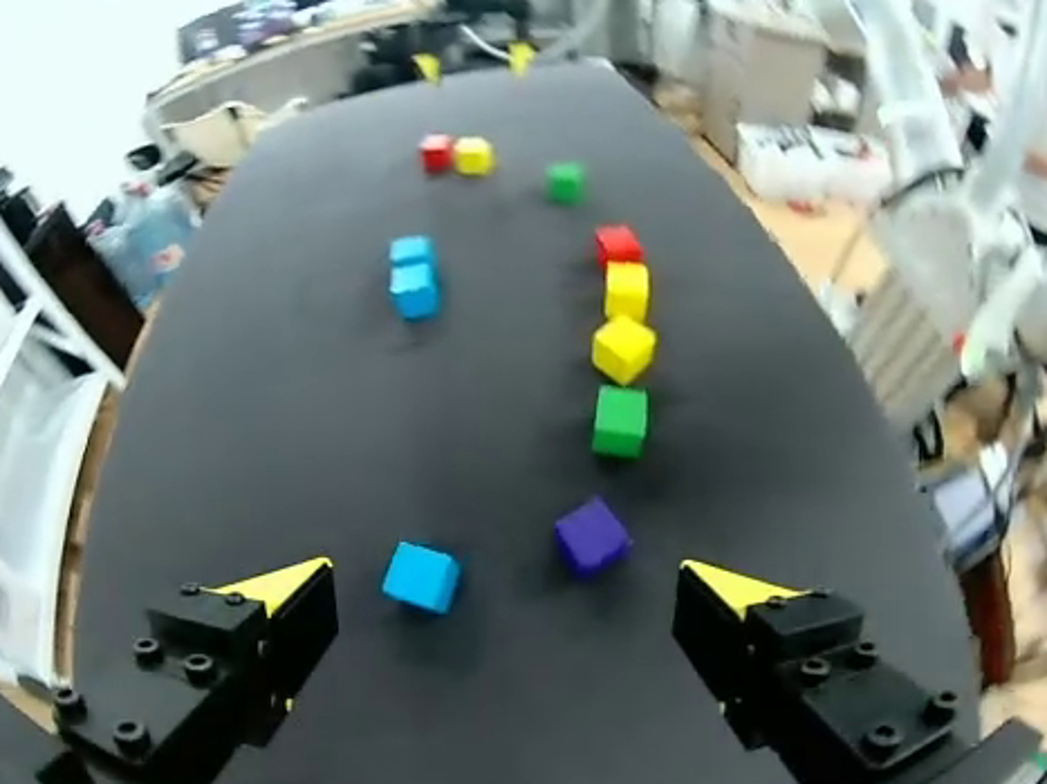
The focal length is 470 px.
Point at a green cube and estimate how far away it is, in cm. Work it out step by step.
Pixel: (619, 431)
Endpoints: (616, 454), (625, 388)
Apparent size = √((625 - 616)² + (454 - 388)²) = 67 px
Physical size ≈ 4.1 cm
Distance = focal length · physical size / apparent size = 470 · 4.1 / 67 = 28.8 cm
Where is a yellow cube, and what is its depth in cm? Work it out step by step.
Pixel: (624, 346)
Endpoints: (603, 373), (640, 324)
Apparent size = √((640 - 603)² + (373 - 324)²) = 61 px
Physical size ≈ 4.2 cm
Distance = focal length · physical size / apparent size = 470 · 4.2 / 61 = 32.4 cm
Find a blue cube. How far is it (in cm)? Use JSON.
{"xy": [420, 576], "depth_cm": 23.3}
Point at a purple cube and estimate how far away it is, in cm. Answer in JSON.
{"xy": [595, 540], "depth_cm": 23.5}
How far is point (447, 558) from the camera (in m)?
0.238
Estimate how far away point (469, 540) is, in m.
0.271
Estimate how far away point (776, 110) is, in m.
1.569
